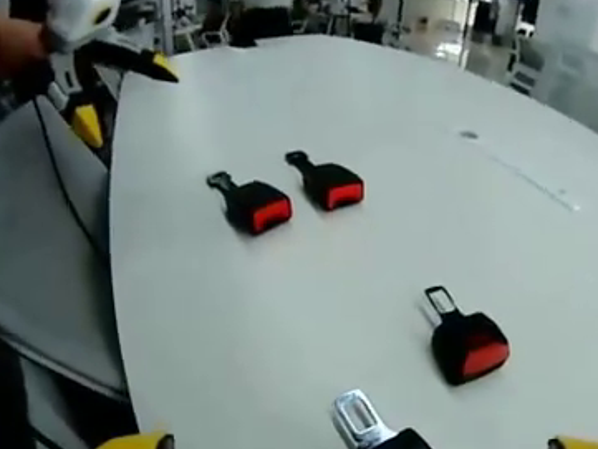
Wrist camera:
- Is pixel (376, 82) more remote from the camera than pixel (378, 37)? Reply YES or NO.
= NO.
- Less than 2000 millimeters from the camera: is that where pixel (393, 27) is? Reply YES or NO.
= NO.
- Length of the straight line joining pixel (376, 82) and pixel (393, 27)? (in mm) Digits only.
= 5097
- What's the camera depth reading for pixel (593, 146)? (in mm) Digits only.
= 651
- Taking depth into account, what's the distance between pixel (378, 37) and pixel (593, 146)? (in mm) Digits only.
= 5122
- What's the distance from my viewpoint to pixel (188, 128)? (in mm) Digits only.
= 644
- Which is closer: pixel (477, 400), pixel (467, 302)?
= pixel (477, 400)
